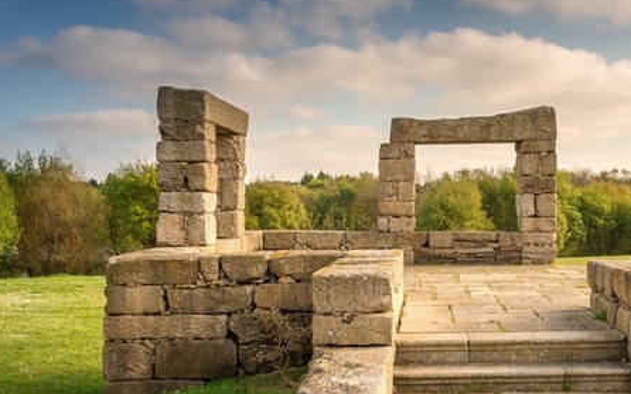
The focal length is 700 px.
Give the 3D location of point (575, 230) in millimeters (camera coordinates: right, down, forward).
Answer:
(12450, 1592, 32051)

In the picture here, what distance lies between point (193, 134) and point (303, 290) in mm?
4647

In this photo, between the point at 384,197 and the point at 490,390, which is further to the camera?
the point at 384,197

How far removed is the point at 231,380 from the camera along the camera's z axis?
21.0 ft

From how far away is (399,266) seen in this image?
7046 millimetres

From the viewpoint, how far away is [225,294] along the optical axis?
21.7ft

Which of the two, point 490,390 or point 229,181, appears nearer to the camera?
point 490,390

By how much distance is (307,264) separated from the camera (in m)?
6.54

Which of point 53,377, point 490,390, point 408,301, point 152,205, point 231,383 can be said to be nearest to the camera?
point 490,390

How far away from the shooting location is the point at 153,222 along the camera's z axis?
29.8 metres

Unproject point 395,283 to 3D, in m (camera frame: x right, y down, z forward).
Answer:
(0.72, 0.78, 6.22)

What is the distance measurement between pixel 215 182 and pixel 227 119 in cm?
110

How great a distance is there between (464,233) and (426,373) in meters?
8.04

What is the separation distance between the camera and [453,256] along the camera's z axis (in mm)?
12797

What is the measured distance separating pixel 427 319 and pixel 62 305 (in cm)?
1257

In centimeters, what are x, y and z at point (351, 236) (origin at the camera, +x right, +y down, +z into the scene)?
(71, 76, 1331)

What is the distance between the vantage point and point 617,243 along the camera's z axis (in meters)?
34.1

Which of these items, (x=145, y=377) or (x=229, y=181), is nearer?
(x=145, y=377)

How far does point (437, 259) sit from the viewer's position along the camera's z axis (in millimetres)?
12856

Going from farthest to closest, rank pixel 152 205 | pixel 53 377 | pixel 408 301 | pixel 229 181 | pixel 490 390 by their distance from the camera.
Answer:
pixel 152 205, pixel 229 181, pixel 53 377, pixel 408 301, pixel 490 390

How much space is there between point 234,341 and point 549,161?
7.87 meters

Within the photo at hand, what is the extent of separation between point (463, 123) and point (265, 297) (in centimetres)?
716

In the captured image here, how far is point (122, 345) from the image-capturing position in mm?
6788
